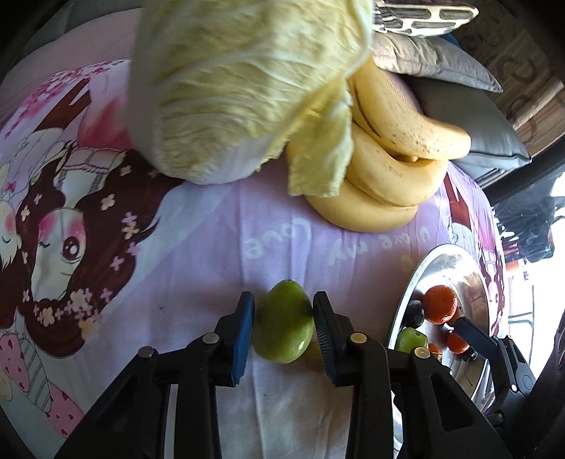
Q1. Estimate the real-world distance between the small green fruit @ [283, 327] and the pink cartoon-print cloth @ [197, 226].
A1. ~8.9 centimeters

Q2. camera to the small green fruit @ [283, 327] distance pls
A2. ~10.0 centimeters

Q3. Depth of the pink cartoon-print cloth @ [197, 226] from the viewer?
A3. ~14.1 centimeters

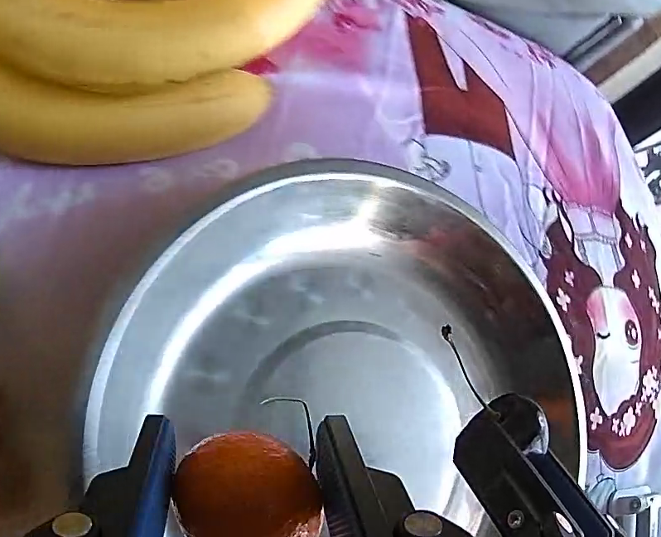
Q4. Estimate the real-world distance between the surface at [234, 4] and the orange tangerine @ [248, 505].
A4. ~17.6 centimeters

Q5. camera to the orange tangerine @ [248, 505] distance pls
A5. ~9.6 centimeters

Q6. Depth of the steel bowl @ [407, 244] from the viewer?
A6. ~23.5 centimeters

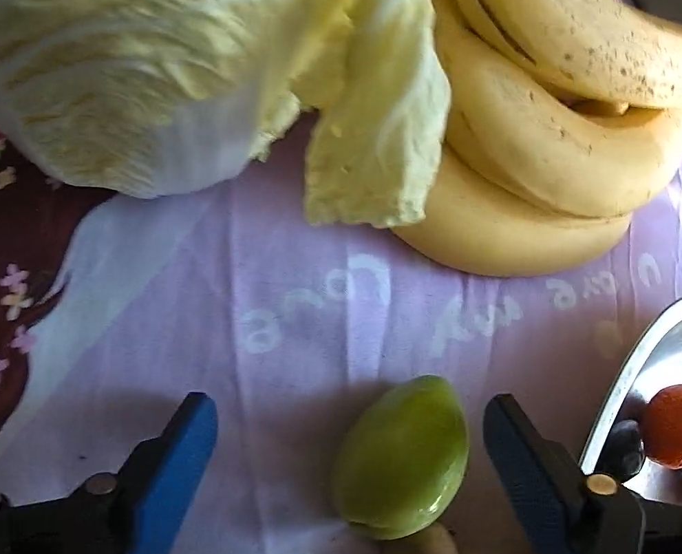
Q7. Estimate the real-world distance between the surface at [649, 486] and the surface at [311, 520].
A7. ~16.7 centimeters

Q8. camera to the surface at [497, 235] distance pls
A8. ~13.8 centimeters

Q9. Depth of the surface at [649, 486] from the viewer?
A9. ~14.8 centimeters

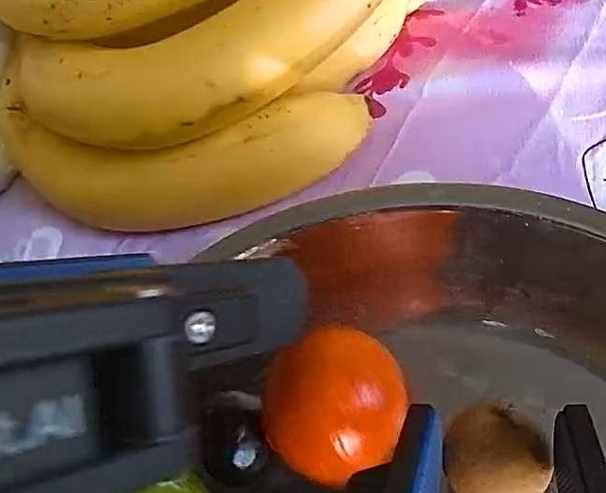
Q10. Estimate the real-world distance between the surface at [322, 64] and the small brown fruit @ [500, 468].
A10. ~15.3 centimeters

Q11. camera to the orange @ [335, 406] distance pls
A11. ~13.2 centimeters

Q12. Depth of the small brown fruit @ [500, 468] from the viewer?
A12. ~10.8 centimeters

